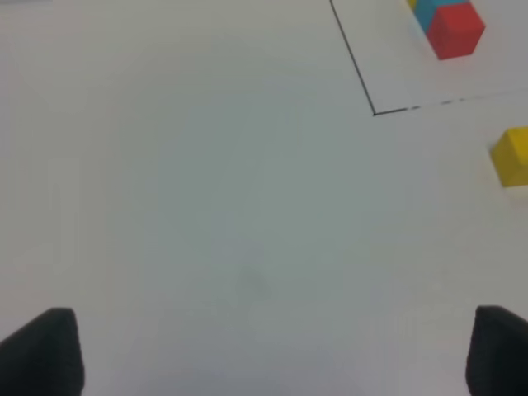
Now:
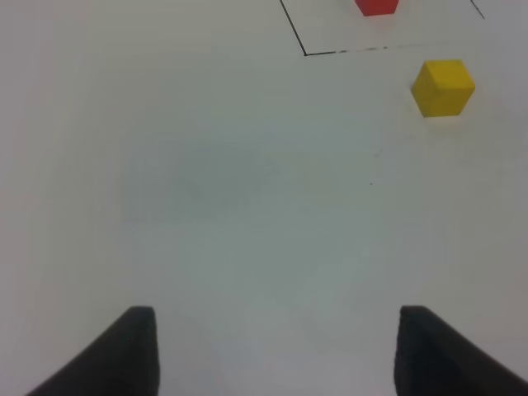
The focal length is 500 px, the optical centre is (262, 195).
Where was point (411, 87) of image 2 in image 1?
[489, 149]
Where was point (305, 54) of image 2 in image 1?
[374, 114]
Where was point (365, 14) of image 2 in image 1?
[439, 57]
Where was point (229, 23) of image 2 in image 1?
[294, 77]
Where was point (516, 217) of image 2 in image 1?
out of view
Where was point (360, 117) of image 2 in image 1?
[433, 188]
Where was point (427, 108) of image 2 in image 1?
[507, 178]
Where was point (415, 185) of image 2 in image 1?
[492, 271]
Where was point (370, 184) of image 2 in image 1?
[444, 271]
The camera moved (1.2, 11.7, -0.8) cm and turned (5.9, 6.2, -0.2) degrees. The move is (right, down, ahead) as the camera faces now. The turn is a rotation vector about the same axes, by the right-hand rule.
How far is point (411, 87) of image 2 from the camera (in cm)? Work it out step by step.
Match in image 1: (489, 149)
Lens distortion: small
Corrected for the turn = (489, 149) rotated by (-5.9, -6.2, 0.2) degrees = (426, 202)
Parallax in y = 202 - 87 = 115 px
Pixels from centre = 202 - 195 = 7 px
Depth = (focal length × move down - pixels from centre × move ahead) / parallax = (500 × 11.7 - 7 × (-0.8)) / 115 = (5850 - (-5.6)) / 115 = 5855.6 / 115 = 50.9 cm
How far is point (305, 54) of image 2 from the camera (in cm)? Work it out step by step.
Match in image 1: (374, 114)
Lens distortion: small
Corrected for the turn = (374, 114) rotated by (-5.9, -6.2, 0.2) degrees = (318, 167)
Parallax in y = 167 - 54 = 113 px
Pixels from centre = 167 - 195 = -28 px
Depth = (focal length × move down - pixels from centre × move ahead) / parallax = (500 × 11.7 - (-28) × (-0.8)) / 113 = (5850 - 22.4) / 113 = 5827.6 / 113 = 51.6 cm
